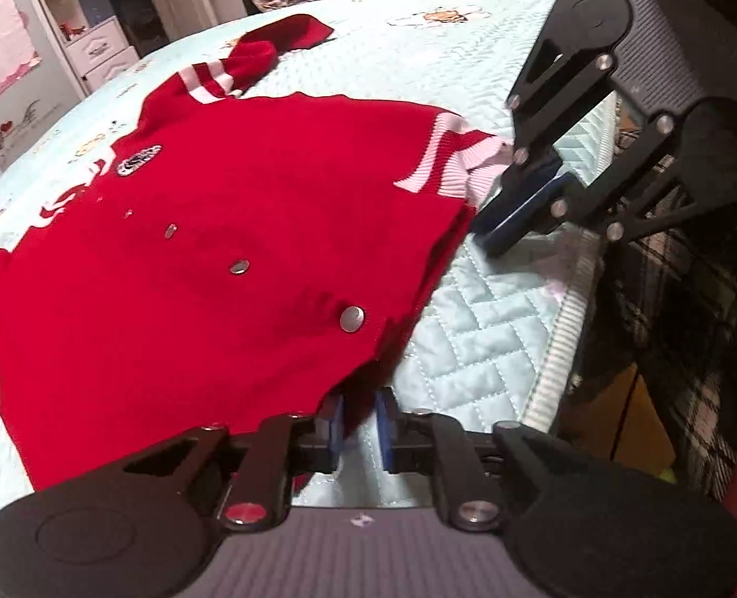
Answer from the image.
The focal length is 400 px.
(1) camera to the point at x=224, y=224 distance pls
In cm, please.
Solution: 25.1cm.
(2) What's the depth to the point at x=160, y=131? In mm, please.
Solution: 440mm.
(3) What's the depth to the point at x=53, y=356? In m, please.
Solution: 0.213m.
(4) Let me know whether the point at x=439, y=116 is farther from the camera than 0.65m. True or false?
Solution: False.
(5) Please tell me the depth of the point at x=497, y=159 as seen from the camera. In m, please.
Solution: 0.230m.
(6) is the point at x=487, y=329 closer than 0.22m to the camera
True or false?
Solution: True.
